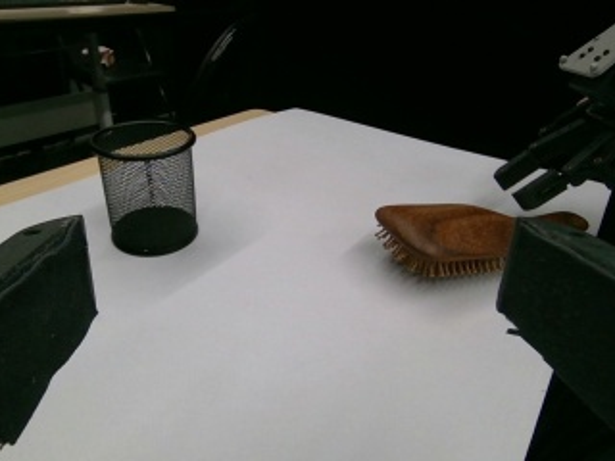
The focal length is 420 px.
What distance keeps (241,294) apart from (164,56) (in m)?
2.292

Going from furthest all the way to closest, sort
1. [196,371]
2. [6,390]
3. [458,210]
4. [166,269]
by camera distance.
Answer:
1. [458,210]
2. [166,269]
3. [196,371]
4. [6,390]

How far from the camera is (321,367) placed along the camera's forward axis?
28.0 centimetres

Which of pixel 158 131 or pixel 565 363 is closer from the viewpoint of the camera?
pixel 565 363

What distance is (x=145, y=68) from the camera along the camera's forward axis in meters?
2.145

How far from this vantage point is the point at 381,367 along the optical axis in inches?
11.26

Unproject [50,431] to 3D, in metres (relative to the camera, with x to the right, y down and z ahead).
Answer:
(-0.145, 0.113, 0.220)

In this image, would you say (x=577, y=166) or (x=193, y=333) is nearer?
(x=193, y=333)

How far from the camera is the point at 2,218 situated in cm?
39.9

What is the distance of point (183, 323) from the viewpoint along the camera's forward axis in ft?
0.986

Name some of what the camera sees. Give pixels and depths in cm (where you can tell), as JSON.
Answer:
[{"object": "black mesh cup", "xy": [147, 189]}, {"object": "wooden paddle hairbrush", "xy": [458, 231], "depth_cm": 35.5}]

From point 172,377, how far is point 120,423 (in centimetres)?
4.1

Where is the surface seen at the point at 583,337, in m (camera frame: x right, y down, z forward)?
(0.047, 0.018, 0.075)

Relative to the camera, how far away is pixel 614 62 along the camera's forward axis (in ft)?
1.214

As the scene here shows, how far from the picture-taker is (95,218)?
0.412 meters

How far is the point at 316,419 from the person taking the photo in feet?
0.813

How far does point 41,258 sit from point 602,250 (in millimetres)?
100

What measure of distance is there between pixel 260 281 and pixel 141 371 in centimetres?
12.3
